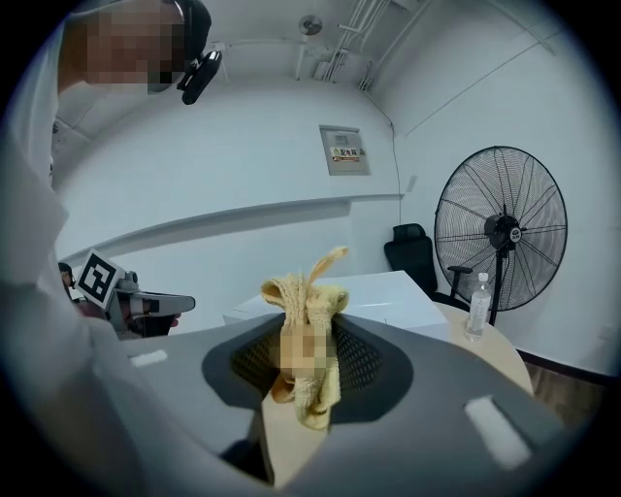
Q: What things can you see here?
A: A yellow cloth, a large black fan, a clear bottle, a black office chair, a table, a person and a handheld device with a square black-and-white marker.
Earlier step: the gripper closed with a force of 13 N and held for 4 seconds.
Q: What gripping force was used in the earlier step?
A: 13 N
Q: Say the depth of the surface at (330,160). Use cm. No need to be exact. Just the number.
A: 126
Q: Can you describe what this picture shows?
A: A fisheye view of a white-walled room shows a gripper in the foreground around a bunched piece of cloth, with a person at the left and furniture in the background.
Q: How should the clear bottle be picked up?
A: Grip it gently around the body, keeping it upright.
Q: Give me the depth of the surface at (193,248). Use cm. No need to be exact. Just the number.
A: 112
